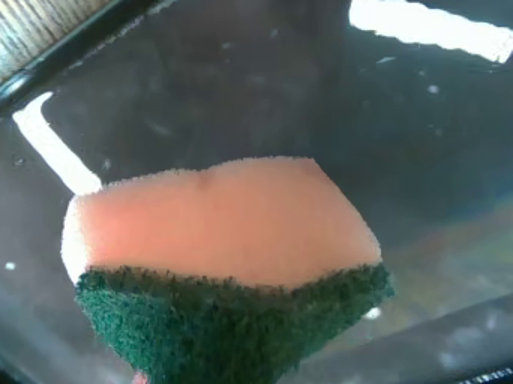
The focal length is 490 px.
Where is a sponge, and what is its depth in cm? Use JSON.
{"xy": [222, 255], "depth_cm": 6.6}
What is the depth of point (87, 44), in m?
0.13
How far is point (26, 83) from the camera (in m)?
0.13
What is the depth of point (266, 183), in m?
0.08
